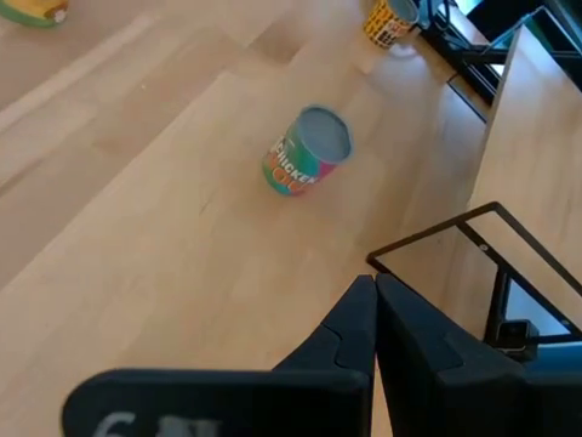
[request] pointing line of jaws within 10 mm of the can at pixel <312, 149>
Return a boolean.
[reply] false
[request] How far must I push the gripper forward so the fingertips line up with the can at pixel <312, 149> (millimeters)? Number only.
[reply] 276
